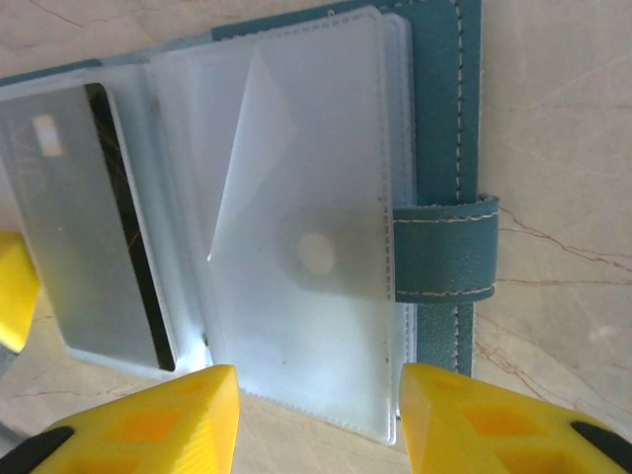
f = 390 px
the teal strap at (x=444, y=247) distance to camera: 8.1 centimetres
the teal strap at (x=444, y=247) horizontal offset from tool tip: right by 2.6 centimetres
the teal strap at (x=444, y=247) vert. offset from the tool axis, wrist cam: up by 3.5 centimetres
